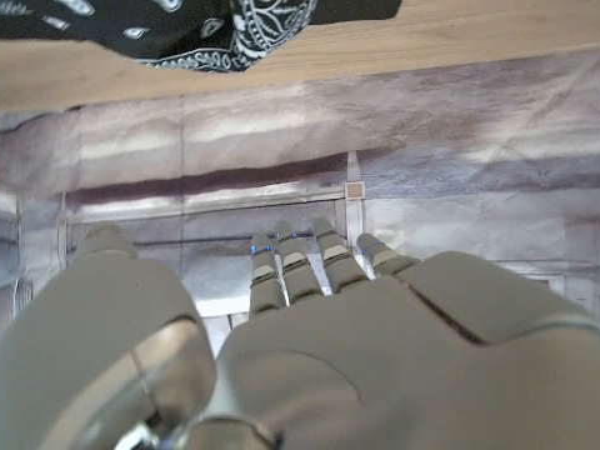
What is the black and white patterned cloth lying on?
A wooden surface

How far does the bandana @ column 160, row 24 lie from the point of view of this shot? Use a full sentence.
The photo places the bandana @ column 160, row 24 at a depth of 22.2 cm.

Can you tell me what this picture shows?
A grey robot hand reaches over a printed sheet in muted purple, grey and white tones, with a black and white paisley cloth on a wooden surface beyond it.

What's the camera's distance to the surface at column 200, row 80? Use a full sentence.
The range from the camera to the surface at column 200, row 80 is 46.9 cm.

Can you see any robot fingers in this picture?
Yes, several grey robot fingers are visible.

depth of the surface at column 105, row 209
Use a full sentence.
Looking through the camera, the surface at column 105, row 209 is about 52.2 cm away.

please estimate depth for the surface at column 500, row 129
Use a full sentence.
The surface at column 500, row 129 is at a depth of 44.1 cm.

